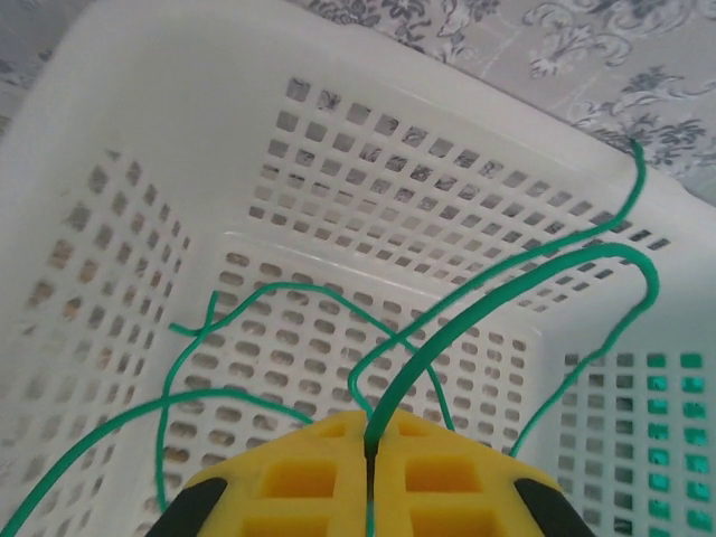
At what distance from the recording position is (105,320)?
0.426ft

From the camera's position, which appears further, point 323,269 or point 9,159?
point 323,269

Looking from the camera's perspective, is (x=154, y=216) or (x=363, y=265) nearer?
(x=154, y=216)

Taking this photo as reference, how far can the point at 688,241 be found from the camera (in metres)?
0.175

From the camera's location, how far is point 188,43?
0.117 m

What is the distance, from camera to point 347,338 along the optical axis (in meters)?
0.211

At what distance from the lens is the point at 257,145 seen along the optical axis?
0.519 feet

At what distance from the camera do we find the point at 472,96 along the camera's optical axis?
14.2 centimetres

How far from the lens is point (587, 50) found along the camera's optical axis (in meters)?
0.135

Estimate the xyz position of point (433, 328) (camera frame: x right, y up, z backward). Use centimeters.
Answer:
(3.6, -3.1, -22.7)

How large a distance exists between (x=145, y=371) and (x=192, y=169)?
0.081 meters

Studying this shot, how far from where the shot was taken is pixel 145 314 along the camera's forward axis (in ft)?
0.517

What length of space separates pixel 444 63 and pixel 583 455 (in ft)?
0.624

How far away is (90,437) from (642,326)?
229 millimetres

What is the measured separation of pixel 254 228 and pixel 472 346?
0.420 ft

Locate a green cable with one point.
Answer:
(448,336)

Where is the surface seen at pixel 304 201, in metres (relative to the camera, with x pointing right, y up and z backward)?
(-0.025, 0.028, -0.185)

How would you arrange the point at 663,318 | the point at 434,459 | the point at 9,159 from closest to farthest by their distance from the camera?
the point at 434,459, the point at 9,159, the point at 663,318

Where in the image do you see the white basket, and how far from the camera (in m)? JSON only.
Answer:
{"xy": [145, 90], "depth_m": 0.115}
